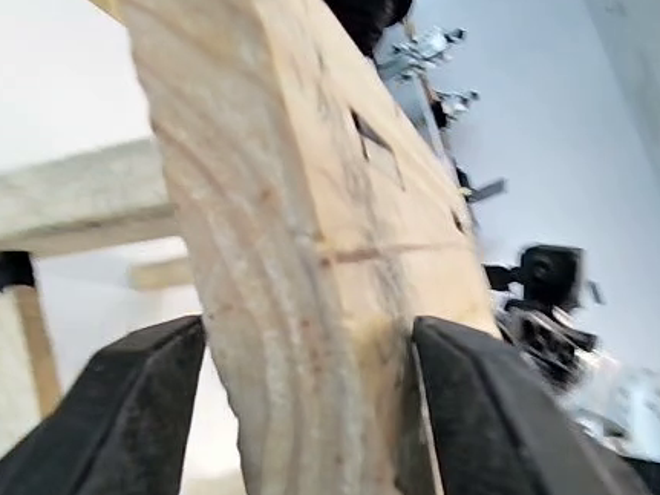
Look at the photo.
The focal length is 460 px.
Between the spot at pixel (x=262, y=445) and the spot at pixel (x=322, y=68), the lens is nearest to the spot at pixel (x=262, y=445).
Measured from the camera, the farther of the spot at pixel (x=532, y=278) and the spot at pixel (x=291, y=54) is the spot at pixel (x=532, y=278).
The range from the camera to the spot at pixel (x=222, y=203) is 8.1 centimetres.
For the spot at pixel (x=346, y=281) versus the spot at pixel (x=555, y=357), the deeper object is the spot at pixel (x=555, y=357).
